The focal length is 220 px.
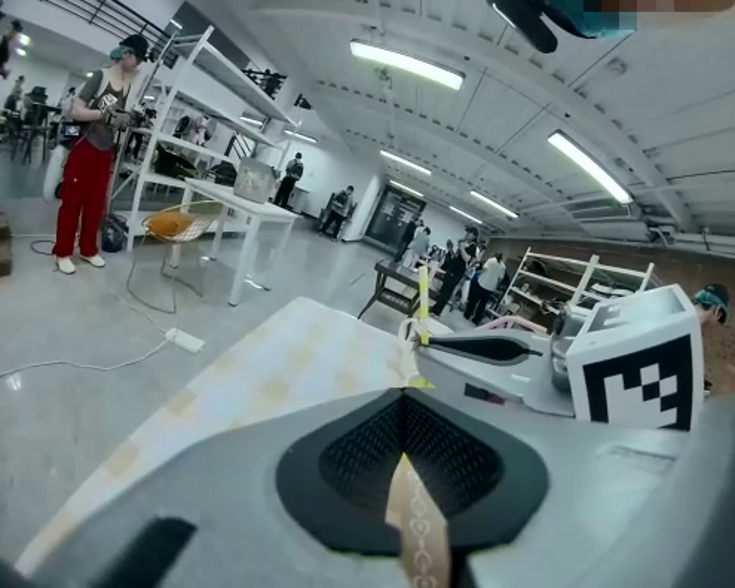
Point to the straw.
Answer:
(422,305)

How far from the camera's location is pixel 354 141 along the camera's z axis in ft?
15.36

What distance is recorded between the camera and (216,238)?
6.744 feet

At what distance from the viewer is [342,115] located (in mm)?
3976

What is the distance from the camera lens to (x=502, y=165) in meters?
2.89

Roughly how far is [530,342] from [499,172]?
4.55 m

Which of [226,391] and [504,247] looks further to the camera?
[504,247]

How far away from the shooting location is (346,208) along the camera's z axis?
5.06 meters

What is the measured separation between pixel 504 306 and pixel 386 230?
10.047 feet

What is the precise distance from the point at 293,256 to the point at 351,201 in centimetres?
250.3

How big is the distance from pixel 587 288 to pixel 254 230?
446.8 cm

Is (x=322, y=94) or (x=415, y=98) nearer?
(x=415, y=98)

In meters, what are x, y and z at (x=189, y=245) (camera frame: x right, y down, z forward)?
(-1.939, -0.493, 2.099)

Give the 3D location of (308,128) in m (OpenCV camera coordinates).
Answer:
(-1.609, -4.176, 4.856)

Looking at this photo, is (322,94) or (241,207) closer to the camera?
(241,207)

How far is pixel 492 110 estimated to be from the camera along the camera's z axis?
197.6 centimetres

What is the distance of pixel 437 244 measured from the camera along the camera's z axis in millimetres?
4835

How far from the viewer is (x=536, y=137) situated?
195.7 centimetres
